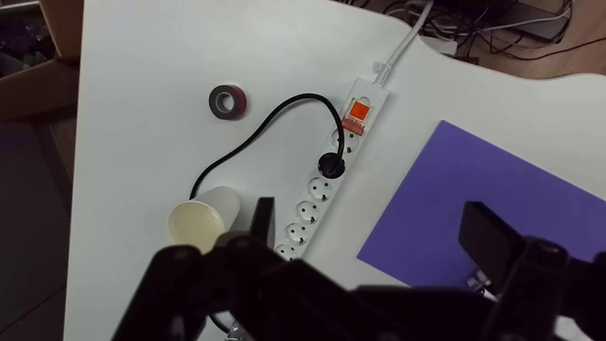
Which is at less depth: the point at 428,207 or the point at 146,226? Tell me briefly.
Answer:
The point at 428,207, I think.
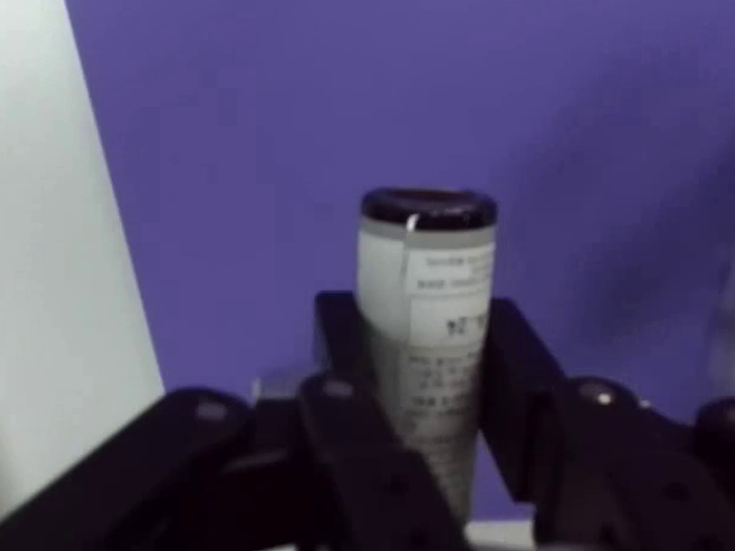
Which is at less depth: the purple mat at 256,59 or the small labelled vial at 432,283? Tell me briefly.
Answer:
The small labelled vial, I think.
